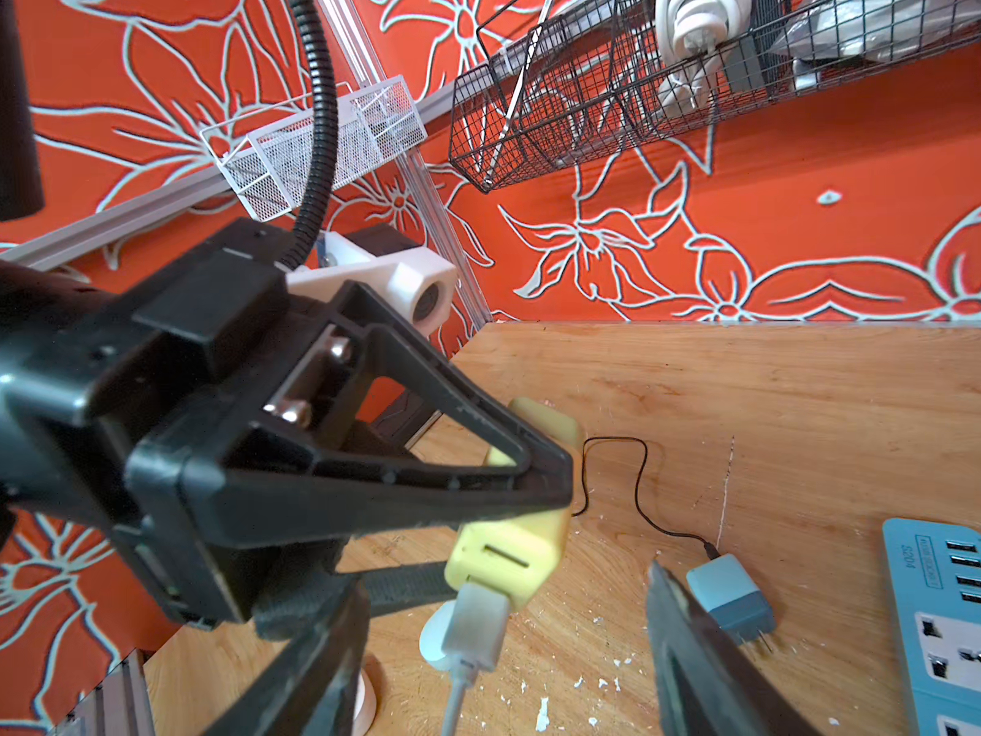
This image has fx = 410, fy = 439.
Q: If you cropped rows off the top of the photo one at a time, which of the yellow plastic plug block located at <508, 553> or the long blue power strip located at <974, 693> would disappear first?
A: The yellow plastic plug block.
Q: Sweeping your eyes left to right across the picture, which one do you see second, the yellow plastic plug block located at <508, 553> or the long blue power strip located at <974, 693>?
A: The long blue power strip.
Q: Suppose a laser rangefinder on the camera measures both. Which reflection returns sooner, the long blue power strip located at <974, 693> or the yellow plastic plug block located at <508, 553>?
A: The yellow plastic plug block.
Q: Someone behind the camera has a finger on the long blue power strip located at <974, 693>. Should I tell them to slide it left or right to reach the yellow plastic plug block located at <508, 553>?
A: Left.
